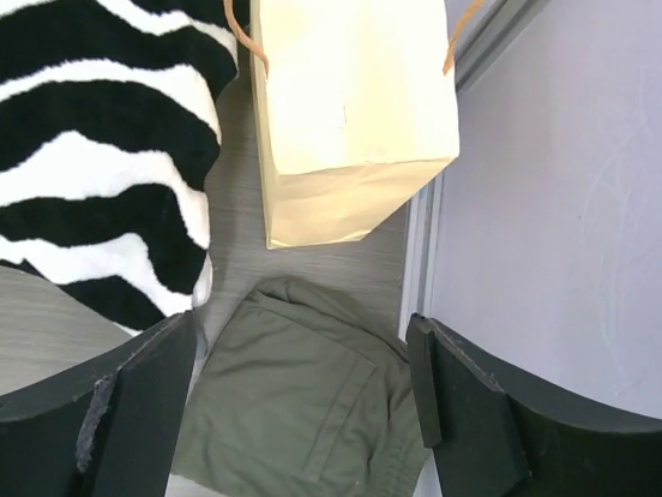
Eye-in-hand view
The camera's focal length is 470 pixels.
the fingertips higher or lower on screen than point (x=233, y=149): Lower.
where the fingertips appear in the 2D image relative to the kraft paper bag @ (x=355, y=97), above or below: Below.
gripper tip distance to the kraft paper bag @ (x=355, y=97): 19.2cm.
